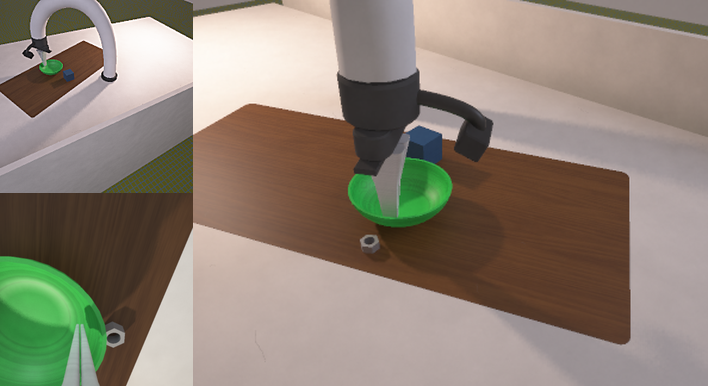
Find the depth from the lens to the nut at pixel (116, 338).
Maybe 159 mm.
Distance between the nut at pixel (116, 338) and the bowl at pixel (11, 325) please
~97 mm
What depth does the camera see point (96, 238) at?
Point (96, 238) sits about 123 mm away.
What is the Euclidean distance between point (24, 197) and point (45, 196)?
It comes to 14 mm.
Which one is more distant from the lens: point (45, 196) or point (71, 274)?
Point (71, 274) is farther.
